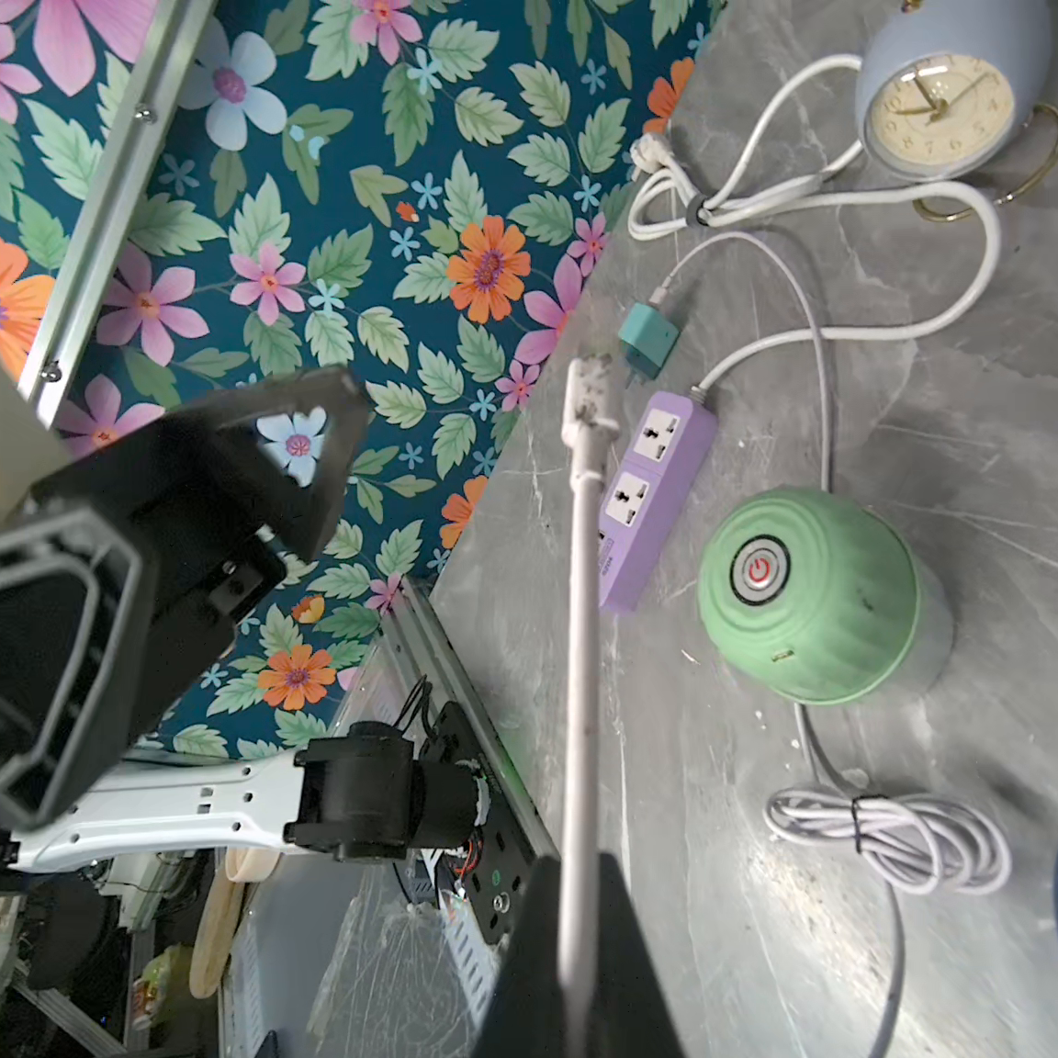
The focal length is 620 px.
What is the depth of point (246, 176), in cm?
55.4
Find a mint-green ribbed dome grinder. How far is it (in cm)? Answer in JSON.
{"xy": [827, 613], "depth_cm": 24.4}
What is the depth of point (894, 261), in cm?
38.7
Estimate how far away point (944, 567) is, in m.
0.316
